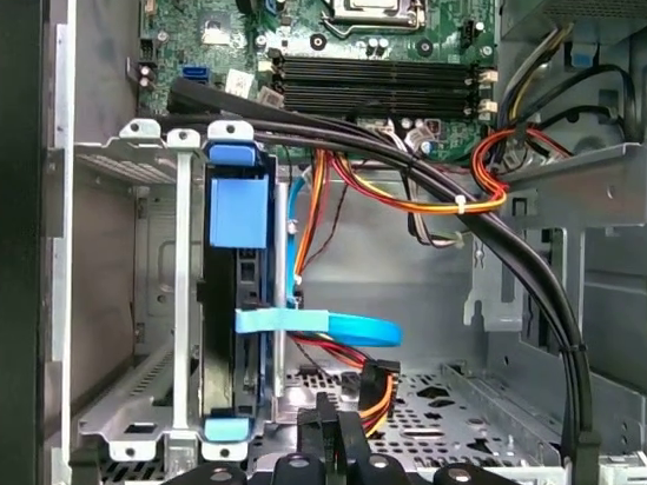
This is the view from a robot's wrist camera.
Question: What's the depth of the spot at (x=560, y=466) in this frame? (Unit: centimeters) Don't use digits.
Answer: nineteen centimetres

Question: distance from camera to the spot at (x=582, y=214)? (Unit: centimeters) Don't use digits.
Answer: twenty-three centimetres

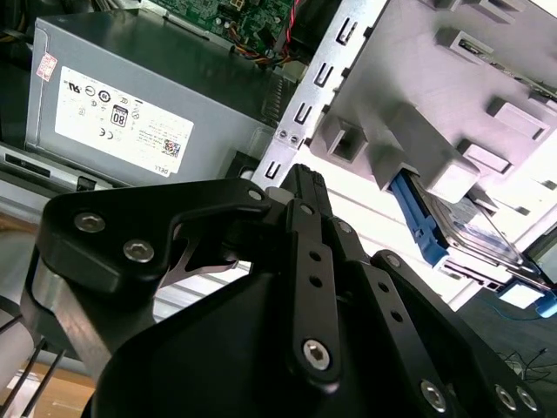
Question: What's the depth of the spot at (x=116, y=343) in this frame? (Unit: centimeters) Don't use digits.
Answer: seven centimetres

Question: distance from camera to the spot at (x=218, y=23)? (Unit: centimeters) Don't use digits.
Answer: thirty centimetres

